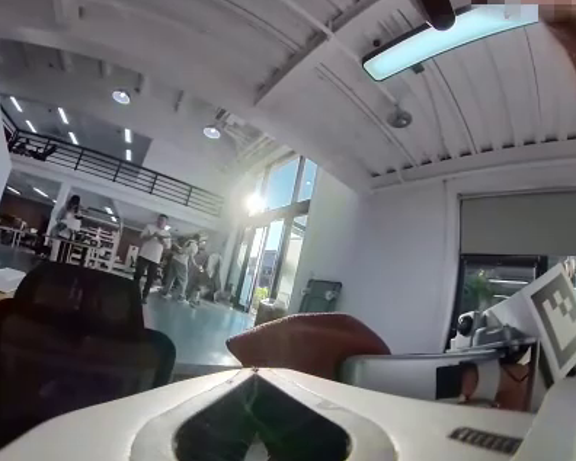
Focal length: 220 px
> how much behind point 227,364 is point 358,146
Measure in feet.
about 3.0 ft
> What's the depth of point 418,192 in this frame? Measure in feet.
about 9.2 ft
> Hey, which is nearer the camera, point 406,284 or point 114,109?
point 406,284
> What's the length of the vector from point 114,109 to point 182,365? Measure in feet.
about 26.8 ft
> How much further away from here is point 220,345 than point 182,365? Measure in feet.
about 2.8 ft
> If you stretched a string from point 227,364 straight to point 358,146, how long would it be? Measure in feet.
about 9.5 ft
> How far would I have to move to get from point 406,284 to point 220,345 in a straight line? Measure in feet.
about 7.9 ft
